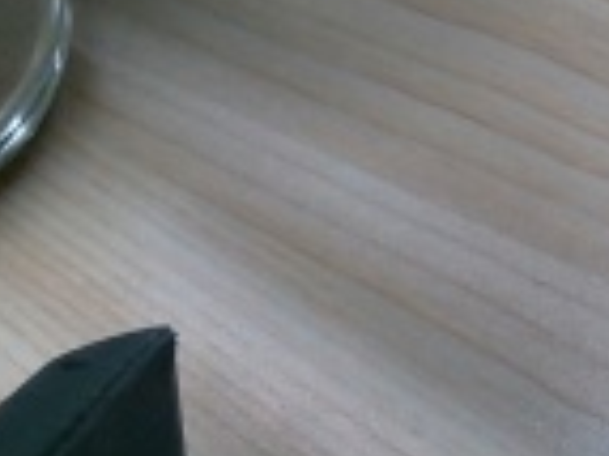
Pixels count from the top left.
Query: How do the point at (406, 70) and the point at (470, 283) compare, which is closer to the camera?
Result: the point at (470, 283)
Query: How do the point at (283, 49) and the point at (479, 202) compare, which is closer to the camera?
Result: the point at (479, 202)
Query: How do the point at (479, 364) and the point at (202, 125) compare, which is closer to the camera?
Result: the point at (479, 364)
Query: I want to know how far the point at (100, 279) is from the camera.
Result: around 122 mm
